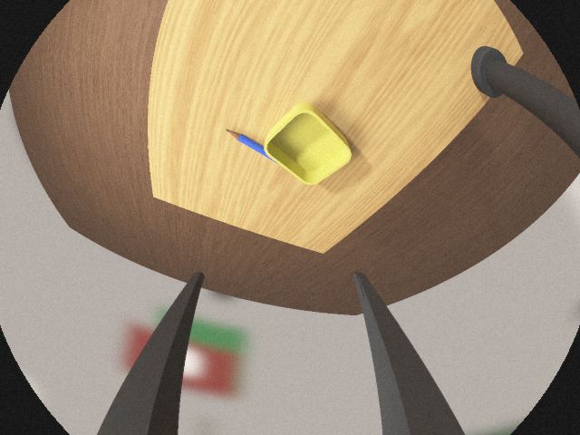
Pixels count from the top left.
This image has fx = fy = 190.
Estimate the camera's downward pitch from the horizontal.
39 deg
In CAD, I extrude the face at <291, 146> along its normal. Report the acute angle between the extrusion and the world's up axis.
0 deg
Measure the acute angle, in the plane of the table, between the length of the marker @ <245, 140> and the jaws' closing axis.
35 deg
